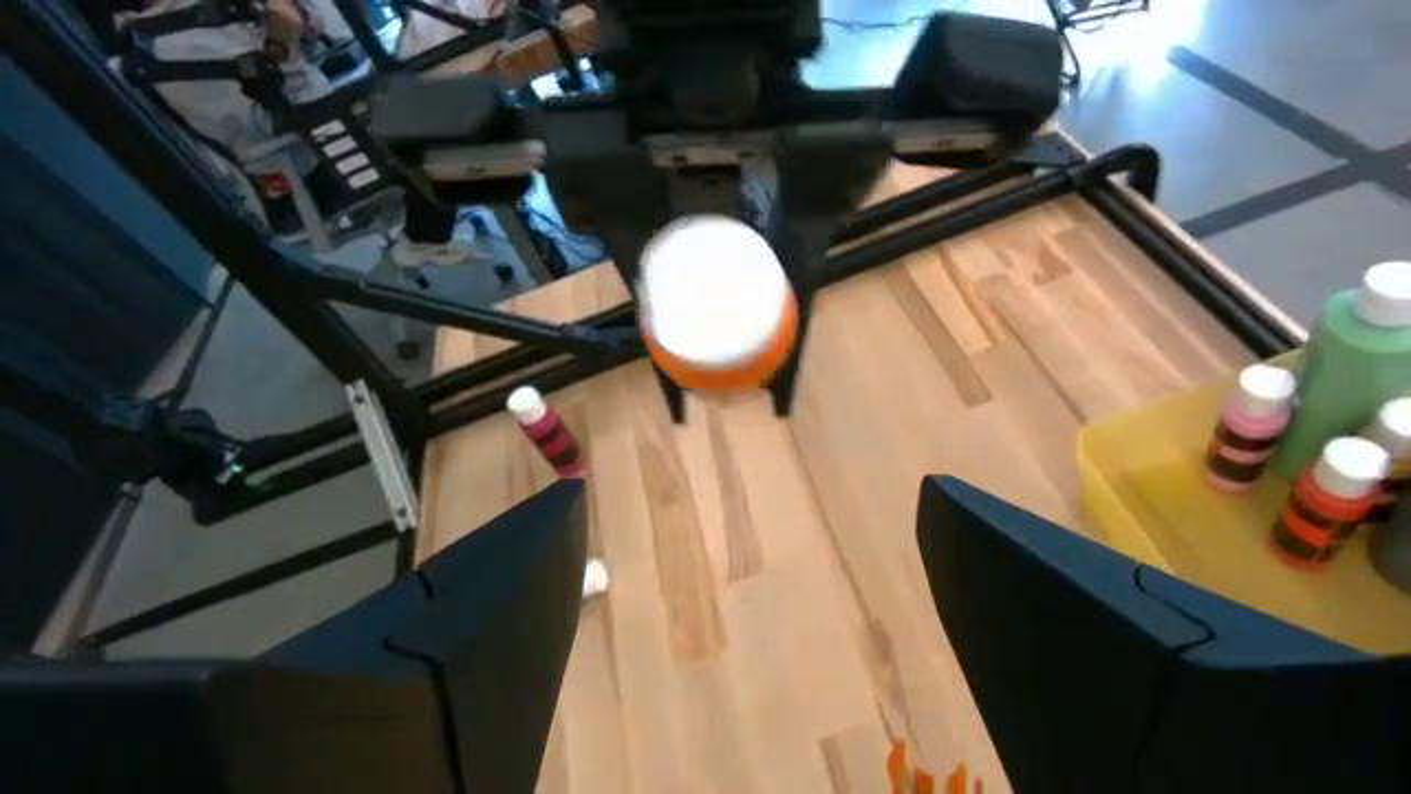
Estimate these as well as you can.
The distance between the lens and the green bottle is 39cm.
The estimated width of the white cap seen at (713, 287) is 3cm.
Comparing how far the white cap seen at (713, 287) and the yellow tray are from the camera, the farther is the yellow tray.
